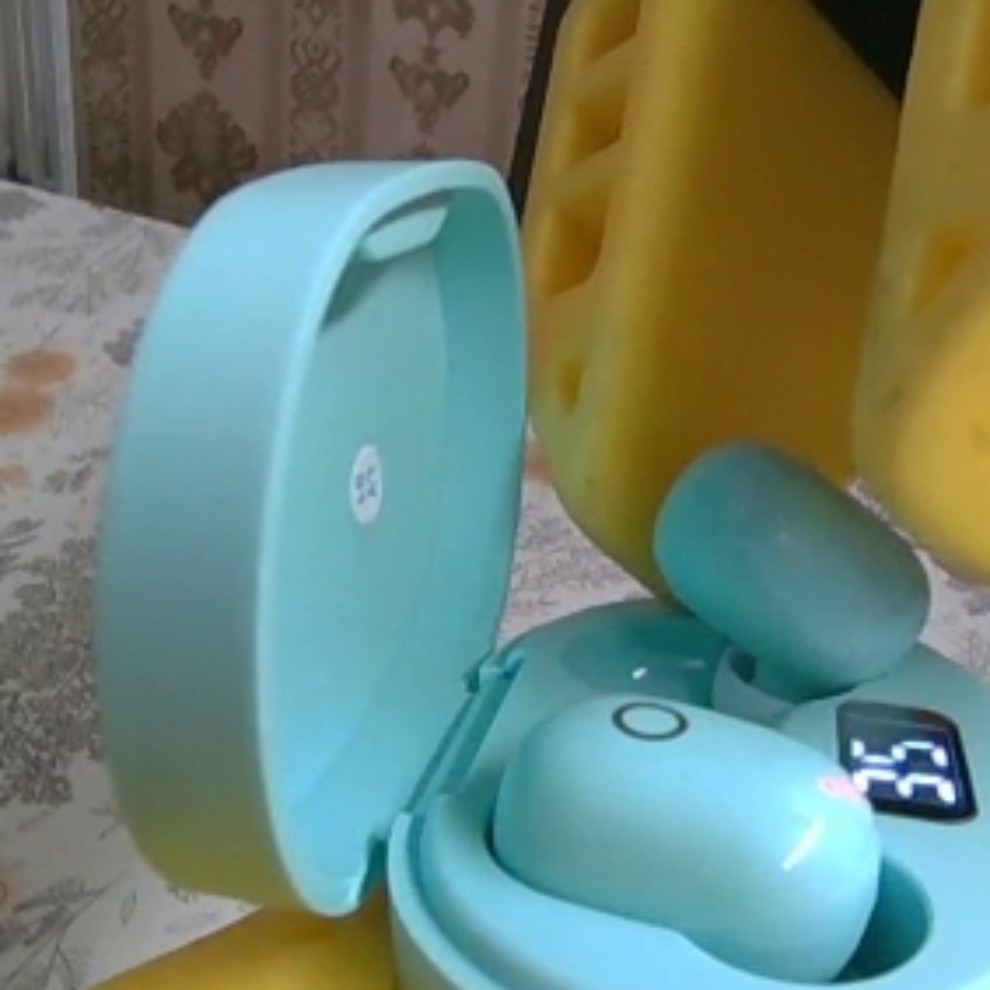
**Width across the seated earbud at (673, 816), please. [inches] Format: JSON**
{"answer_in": 0.5}

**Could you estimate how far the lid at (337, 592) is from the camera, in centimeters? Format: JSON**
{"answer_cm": 8.3}

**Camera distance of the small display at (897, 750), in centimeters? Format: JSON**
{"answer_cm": 8.8}

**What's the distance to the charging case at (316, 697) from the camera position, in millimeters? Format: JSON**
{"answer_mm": 77}

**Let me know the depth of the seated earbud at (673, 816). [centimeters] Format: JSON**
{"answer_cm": 6.8}

